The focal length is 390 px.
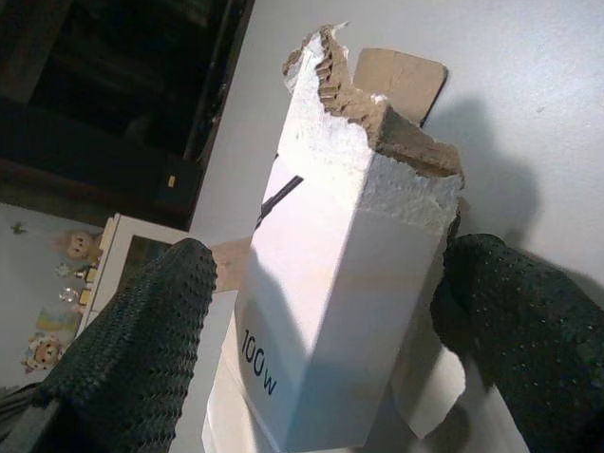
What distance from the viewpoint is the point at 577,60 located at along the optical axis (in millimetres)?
93

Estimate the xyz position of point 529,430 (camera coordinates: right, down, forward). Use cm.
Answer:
(3.7, 3.3, 6.3)

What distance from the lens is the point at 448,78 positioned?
12.9 centimetres

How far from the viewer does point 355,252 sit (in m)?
0.07

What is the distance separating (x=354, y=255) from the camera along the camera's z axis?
74mm

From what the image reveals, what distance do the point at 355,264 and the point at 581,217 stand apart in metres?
0.06

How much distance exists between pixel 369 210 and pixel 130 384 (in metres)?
0.05

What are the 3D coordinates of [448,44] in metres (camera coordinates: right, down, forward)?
(0.050, -0.063, 0.132)

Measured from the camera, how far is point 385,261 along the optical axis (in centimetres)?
7.6

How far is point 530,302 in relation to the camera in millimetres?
63

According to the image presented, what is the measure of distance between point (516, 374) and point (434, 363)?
24mm

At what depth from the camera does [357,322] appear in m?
0.08

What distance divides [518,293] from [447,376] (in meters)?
0.03

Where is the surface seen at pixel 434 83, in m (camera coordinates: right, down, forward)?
(0.046, -0.049, 0.132)

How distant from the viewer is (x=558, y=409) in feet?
0.19

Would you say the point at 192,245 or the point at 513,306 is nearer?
the point at 513,306

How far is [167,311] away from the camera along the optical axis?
0.07m

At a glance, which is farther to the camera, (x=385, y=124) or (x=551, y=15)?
(x=551, y=15)
